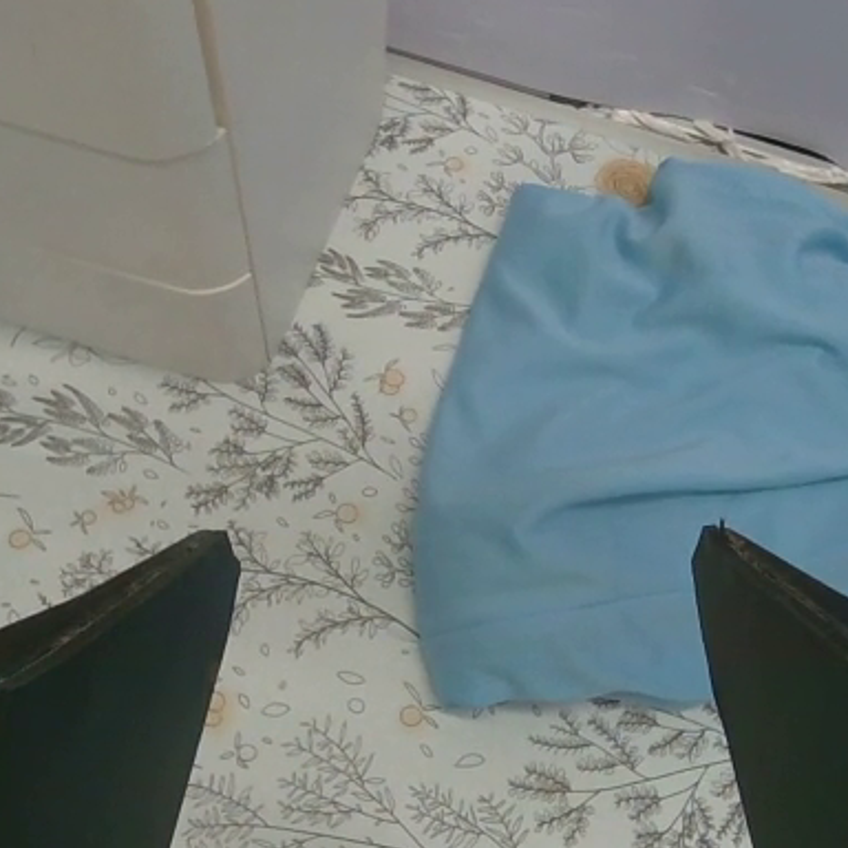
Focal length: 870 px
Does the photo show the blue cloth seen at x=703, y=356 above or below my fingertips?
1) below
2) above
2
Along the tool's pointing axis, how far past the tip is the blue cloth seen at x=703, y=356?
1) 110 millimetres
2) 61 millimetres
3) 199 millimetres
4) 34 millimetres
3
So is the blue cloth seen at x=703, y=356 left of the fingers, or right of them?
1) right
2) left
1
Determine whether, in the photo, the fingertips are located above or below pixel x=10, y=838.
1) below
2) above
2
